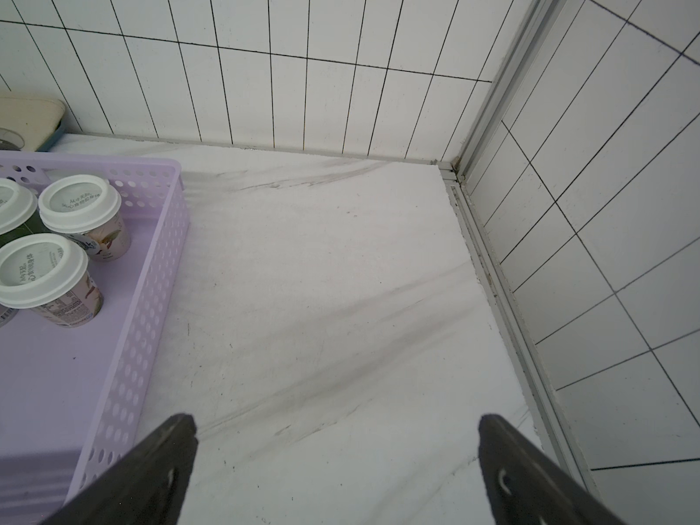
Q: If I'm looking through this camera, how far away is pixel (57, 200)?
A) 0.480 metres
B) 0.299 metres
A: B
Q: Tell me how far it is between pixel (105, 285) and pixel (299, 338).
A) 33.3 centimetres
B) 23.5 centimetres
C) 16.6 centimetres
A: B
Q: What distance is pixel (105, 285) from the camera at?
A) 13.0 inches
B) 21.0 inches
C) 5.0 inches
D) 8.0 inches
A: A
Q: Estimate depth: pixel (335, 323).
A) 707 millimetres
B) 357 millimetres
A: B
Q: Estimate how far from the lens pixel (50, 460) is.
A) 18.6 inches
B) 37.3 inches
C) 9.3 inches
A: C
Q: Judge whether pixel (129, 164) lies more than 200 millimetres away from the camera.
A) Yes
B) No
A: A
